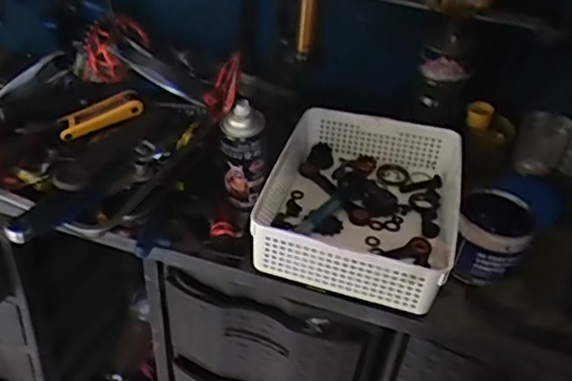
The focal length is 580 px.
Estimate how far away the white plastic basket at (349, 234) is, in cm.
83.0
